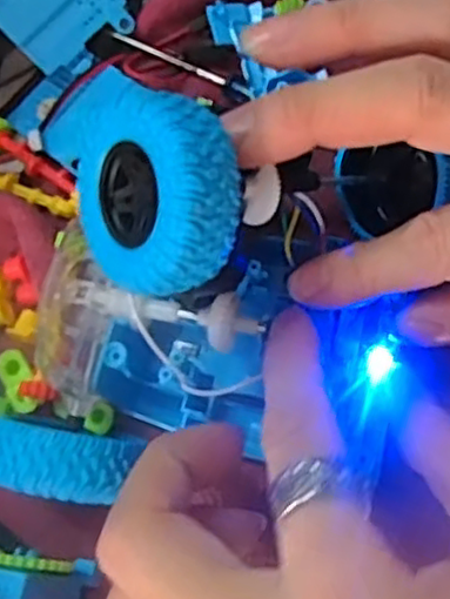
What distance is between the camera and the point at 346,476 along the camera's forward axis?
17.8 cm

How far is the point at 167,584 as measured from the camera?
18.6 cm

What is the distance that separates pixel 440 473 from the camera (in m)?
0.202

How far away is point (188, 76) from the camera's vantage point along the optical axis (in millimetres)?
295

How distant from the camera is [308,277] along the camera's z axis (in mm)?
229

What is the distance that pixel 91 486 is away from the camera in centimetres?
22.7

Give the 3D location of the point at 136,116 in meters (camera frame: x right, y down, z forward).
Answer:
(-0.020, -0.042, 0.175)

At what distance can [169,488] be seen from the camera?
0.669ft

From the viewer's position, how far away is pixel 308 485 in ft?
0.573

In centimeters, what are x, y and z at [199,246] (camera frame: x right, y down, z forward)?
(-0.6, -1.2, 17.2)

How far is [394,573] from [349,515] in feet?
0.047

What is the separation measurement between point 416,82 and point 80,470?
13.9 cm

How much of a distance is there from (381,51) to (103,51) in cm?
15.2

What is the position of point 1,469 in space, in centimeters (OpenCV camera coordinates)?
(-6.2, 4.7, 22.8)

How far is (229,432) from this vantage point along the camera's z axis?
0.720 feet

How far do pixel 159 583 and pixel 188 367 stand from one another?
0.261 ft
